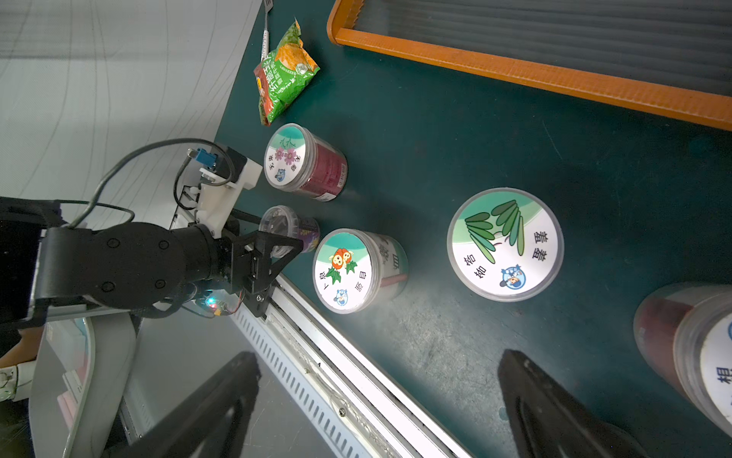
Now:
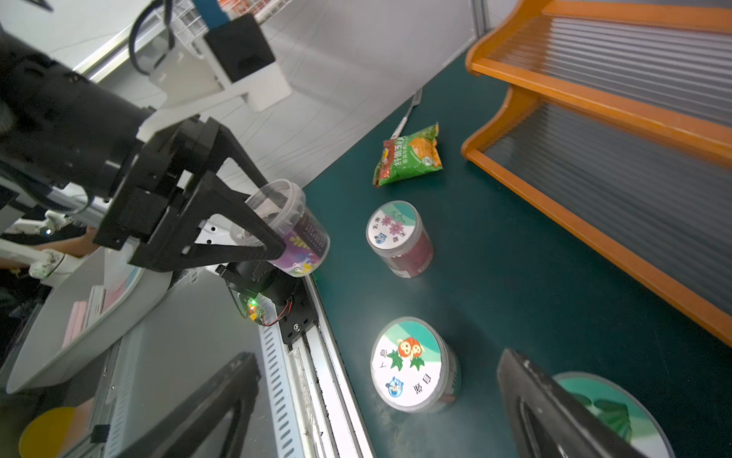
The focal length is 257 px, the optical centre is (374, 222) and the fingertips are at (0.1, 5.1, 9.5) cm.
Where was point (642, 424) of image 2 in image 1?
[529, 208]
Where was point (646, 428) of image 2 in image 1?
[532, 209]
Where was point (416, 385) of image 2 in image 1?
[356, 285]
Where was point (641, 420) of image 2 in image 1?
[528, 205]
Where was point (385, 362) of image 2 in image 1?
[326, 282]
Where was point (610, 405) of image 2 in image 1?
[503, 207]
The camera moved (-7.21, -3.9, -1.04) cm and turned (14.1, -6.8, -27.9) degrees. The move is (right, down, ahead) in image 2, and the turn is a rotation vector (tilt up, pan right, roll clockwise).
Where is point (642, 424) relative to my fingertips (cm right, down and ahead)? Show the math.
Same point in image 1: (529, 208)
Lens distortion: small
With the camera's turn undone = (529, 208) rotated by (-14.1, 6.8, 27.9) degrees = (554, 365)
Disparity in x = 554 − 642 = -88 px
Pixels from centre = 554 − 374 = 180 px
Depth = (focal length × move right − pixels from centre × move ahead) ÷ disparity = (257 × (-7.21) − 180 × (-1.04)) ÷ (-88) = (-1852.97 − (-187.2)) ÷ (-88) = -1665.77 ÷ (-88) = 18.9 cm
Right of the camera ≈ 19.7 cm
Down from the camera ≈ 13.9 cm
From the fingertips = (right, down, depth) − fingertips = (19.7, 13.9, 18.9) − (0.1, 5.1, 9.5) = (19.6, 8.8, 9.4) cm
If I closed now, would that point be between the fingertips? no
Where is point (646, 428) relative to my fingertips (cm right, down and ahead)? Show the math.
Same point in image 1: (532, 209)
Lens distortion: small
With the camera's turn undone = (532, 209) rotated by (-14.1, 6.8, 27.9) degrees = (557, 368)
Disparity in x = 557 − 646 = -89 px
Pixels from centre = 557 − 374 = 183 px
Depth = (focal length × move right − pixels from centre × move ahead) ÷ disparity = (257 × (-7.21) − 183 × (-1.04)) ÷ (-89) = (-1852.97 − (-190.32)) ÷ (-89) = -1662.65 ÷ (-89) = 18.7 cm
Right of the camera ≈ 19.8 cm
Down from the camera ≈ 14.0 cm
From the fingertips = (right, down, depth) − fingertips = (19.8, 14.0, 18.7) − (0.1, 5.1, 9.5) = (19.7, 8.9, 9.2) cm
If I closed now, would that point be between the fingertips? no
